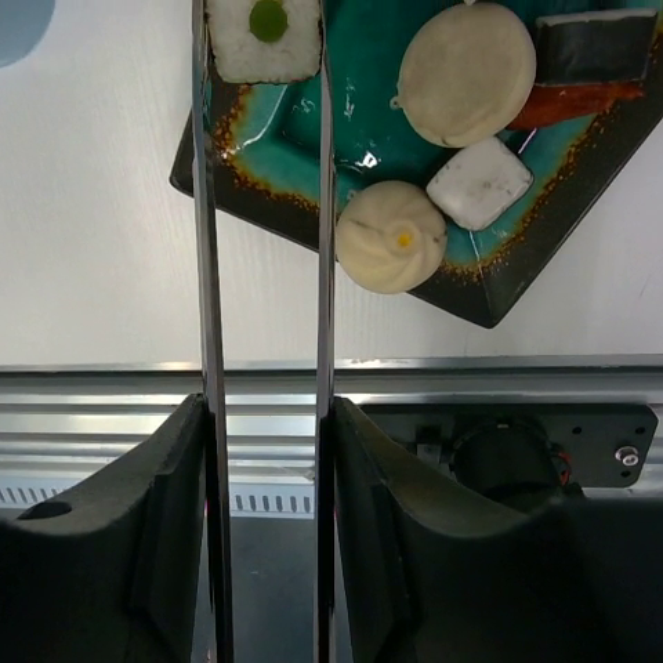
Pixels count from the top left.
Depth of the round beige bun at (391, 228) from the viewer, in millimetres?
270 millimetres.
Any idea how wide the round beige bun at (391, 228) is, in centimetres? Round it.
5 centimetres.
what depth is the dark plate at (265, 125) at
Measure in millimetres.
284 millimetres.
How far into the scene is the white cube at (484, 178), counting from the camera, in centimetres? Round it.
27 centimetres.
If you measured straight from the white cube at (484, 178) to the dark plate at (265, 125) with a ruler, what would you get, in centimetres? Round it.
11 centimetres.
